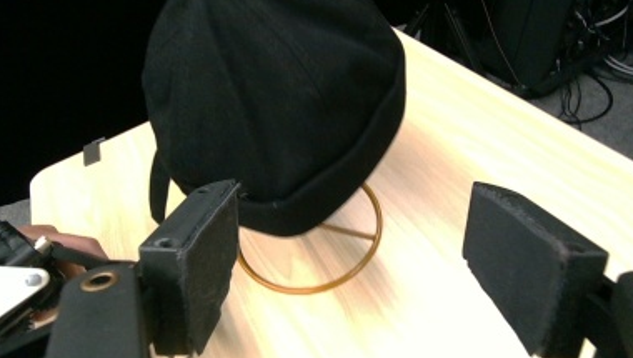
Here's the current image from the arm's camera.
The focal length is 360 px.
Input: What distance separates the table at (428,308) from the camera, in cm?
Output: 31.1 cm
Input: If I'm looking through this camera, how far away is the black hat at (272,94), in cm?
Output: 17.5 cm
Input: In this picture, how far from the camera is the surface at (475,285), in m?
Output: 0.318 m
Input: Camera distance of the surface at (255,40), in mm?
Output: 173 mm
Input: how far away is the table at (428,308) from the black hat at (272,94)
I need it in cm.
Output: 23.6 cm
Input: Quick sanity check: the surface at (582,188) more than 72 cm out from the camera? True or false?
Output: false
